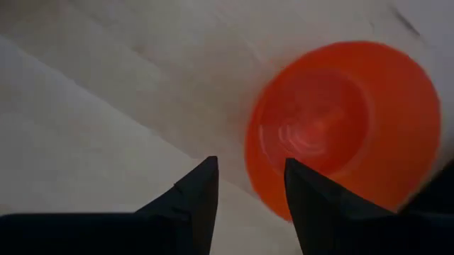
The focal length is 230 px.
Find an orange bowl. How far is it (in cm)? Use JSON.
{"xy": [345, 116], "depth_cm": 18.2}
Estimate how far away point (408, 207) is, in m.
0.200
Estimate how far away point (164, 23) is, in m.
0.160
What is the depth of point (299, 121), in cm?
18.2
